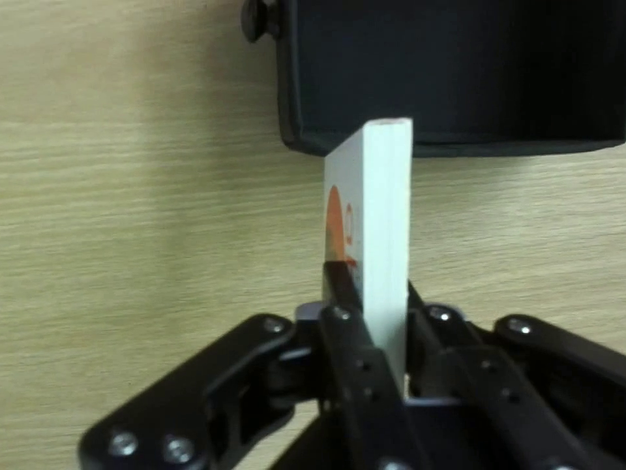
- estimated 3D distance, the little round knob at (255, 19) to the book at (387, 196): 15.1 centimetres
- range to the book at (387, 196): 12.6 centimetres
- closer to camera (the surface at (60, 174) vs the little round knob at (255, 19)): The little round knob at (255, 19)
- the surface at (257, 34)–the surface at (595, 181) distance: 22.6 centimetres
- farther of the surface at (257, 34) and the surface at (199, 329): The surface at (199, 329)
